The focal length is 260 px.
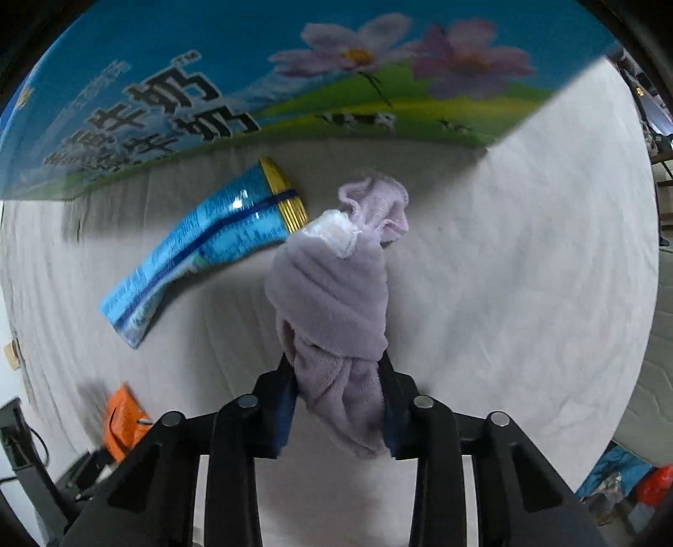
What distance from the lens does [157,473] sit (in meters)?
0.044

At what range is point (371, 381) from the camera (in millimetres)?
91

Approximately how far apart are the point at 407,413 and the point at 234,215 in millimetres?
114

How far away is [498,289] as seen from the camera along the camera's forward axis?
0.110 metres

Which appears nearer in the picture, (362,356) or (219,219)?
(362,356)

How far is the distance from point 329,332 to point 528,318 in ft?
0.348

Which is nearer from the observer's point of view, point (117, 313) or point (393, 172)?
point (393, 172)

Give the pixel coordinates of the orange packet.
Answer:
(122, 421)

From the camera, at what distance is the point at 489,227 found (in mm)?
108

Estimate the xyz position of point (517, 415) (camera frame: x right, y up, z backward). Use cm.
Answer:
(11.4, -8.2, -11.6)

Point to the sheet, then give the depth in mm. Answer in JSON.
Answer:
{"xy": [526, 274], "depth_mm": 107}

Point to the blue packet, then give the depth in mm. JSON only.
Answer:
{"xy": [202, 248], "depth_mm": 123}

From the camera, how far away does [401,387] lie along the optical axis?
0.285 feet

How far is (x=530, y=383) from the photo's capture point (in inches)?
4.42

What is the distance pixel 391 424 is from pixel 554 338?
117 mm

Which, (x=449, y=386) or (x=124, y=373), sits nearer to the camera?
(x=449, y=386)

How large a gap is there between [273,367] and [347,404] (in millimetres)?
56

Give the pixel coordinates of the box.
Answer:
(253, 84)

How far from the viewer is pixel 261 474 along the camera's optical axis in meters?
0.145

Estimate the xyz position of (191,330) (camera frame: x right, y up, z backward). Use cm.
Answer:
(-8.5, -2.8, -13.6)

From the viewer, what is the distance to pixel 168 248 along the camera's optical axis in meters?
0.124
